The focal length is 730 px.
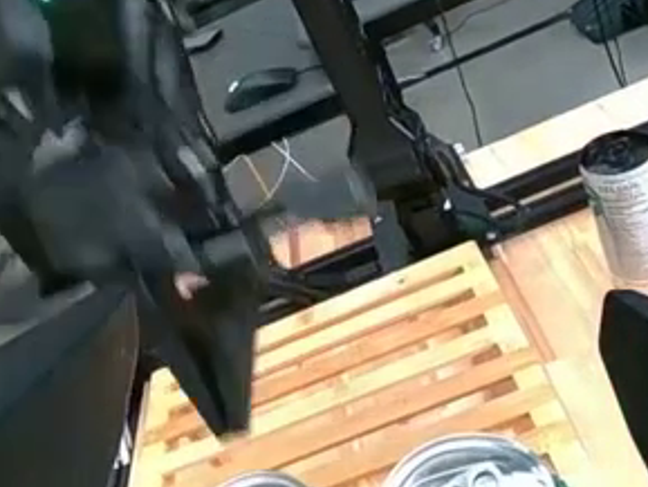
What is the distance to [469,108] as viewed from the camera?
8.817ft

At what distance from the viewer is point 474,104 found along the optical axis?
2.709 metres

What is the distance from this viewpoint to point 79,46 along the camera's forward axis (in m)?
0.279

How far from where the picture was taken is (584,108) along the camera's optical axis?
886 millimetres

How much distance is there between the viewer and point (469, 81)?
9.411ft

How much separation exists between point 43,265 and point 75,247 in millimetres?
22

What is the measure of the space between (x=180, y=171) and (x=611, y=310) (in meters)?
0.219

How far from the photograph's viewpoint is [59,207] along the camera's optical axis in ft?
0.903

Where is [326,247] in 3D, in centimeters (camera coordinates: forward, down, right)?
(87.0, 0.4, 0.2)

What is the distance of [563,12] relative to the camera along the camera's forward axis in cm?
300.3

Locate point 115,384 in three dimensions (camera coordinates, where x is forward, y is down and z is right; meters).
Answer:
(0.096, 0.018, -0.027)

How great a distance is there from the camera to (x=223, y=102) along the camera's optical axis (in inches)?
46.85

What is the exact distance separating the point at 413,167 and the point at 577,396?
9.66 inches

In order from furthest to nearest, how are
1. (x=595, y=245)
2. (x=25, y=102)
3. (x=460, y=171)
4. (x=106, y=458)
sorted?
(x=460, y=171) → (x=595, y=245) → (x=25, y=102) → (x=106, y=458)

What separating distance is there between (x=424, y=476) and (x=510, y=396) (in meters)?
0.187

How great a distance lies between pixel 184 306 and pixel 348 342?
199 millimetres

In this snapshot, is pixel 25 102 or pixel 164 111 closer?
pixel 25 102

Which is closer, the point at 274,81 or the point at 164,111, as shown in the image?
the point at 164,111

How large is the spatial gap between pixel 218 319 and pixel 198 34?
1.329 metres

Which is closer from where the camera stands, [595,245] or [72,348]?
[72,348]

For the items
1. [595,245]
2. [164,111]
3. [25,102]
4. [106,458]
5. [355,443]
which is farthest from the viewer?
[595,245]

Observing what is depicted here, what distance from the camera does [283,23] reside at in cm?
134.0

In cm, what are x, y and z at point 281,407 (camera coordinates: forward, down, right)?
(46.3, 10.2, -2.7)
